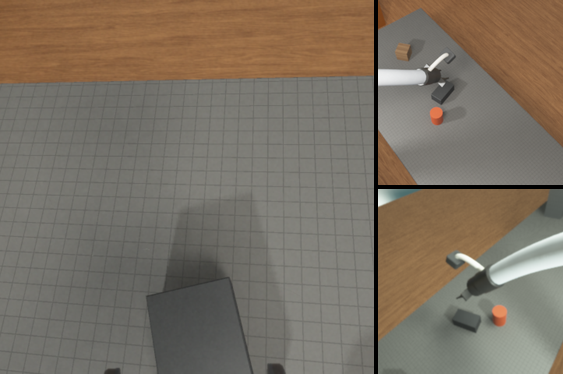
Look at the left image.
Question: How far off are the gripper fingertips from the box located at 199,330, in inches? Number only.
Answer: 4.7

